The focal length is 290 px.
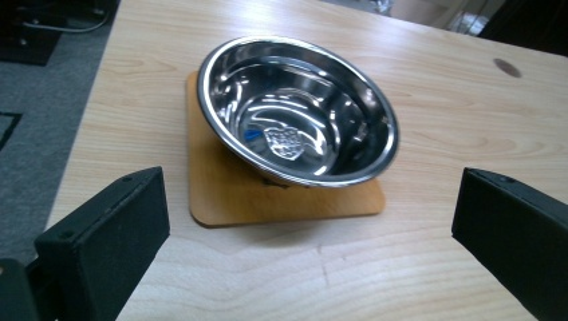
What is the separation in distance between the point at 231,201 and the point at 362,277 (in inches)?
3.75

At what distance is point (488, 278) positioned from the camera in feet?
0.683

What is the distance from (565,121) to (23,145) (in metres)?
1.250

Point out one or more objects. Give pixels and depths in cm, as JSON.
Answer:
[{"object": "steel bowl", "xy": [298, 119], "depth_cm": 24.2}, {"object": "thin wooden mat", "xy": [221, 194], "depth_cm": 18.5}]

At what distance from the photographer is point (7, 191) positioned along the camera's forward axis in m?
0.768

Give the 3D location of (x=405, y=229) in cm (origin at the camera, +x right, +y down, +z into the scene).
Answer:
(8.9, 5.1, 21.4)

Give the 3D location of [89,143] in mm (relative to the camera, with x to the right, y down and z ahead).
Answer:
(-124, -11, 184)

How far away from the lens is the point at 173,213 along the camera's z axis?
0.565ft

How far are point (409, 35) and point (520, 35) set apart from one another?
47.84 inches

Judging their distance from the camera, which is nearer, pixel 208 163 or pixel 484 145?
pixel 208 163

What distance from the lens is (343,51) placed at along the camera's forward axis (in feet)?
1.144

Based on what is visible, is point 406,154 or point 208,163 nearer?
point 208,163

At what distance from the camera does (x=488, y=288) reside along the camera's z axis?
0.668ft

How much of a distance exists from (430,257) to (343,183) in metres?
0.104

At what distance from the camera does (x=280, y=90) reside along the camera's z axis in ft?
0.789

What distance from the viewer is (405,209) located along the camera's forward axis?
0.225m

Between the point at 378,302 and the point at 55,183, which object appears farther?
the point at 55,183

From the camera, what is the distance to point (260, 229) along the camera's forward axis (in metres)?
0.181
